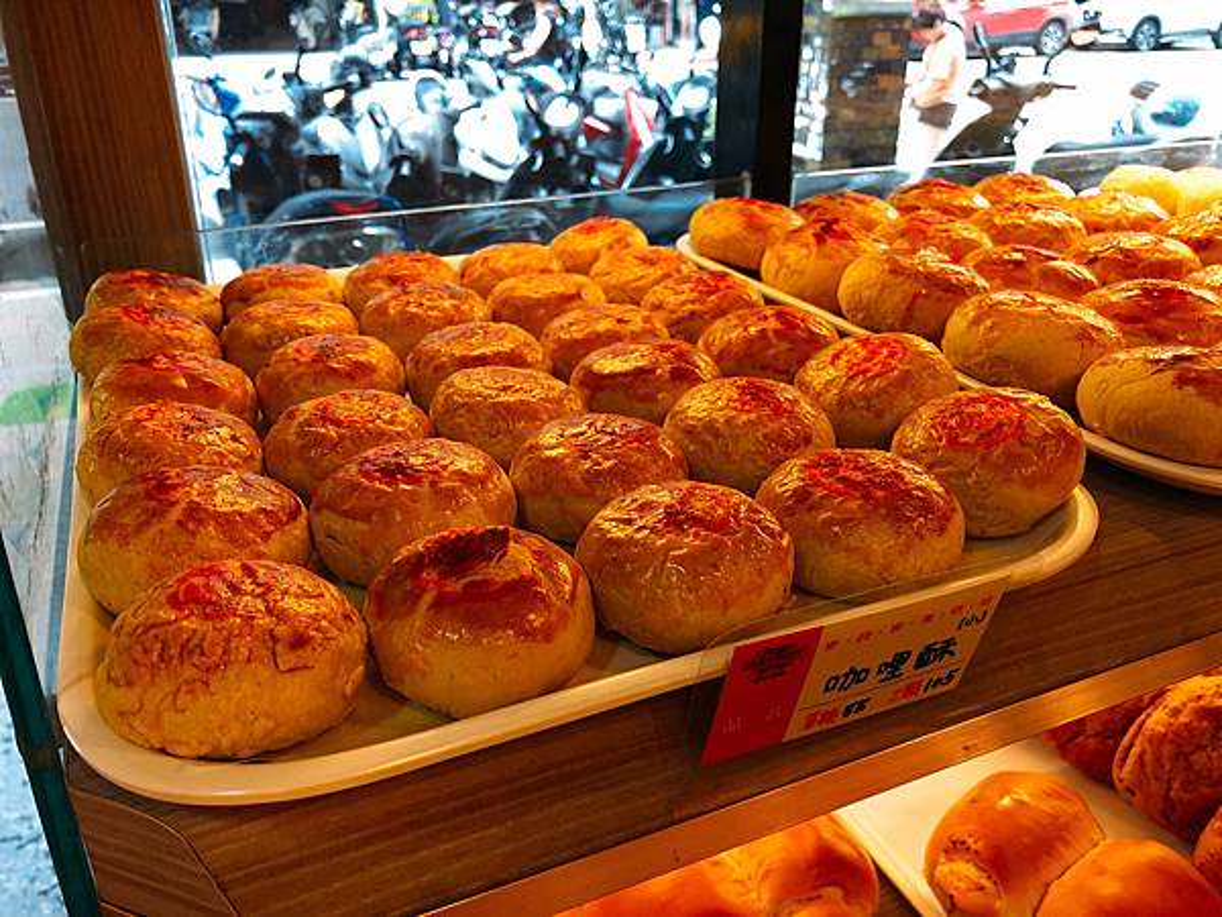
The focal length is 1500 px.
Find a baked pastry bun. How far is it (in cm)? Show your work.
Pixel: (233, 661)
Edges: (94, 687), (365, 636)
Span in the image = sqrt((365 - 94)^2 + (687 - 636)^2) = 276 px
Actual span ≈ 7.0 cm
Distance from the camera = focal length * actual span / span in the image = 1500 * 7.0 / 276 = 38.0 cm
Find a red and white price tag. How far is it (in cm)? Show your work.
Pixel: (848, 669)
Edges: (709, 730), (1003, 591)
Span in the image = sqrt((1003 - 709)^2 + (730 - 591)^2) = 325 px
Actual span ≈ 8.5 cm
Distance from the camera = focal length * actual span / span in the image = 1500 * 8.5 / 325 = 39.2 cm
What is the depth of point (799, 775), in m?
0.40
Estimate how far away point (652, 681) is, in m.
0.40
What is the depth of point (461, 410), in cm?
52.3
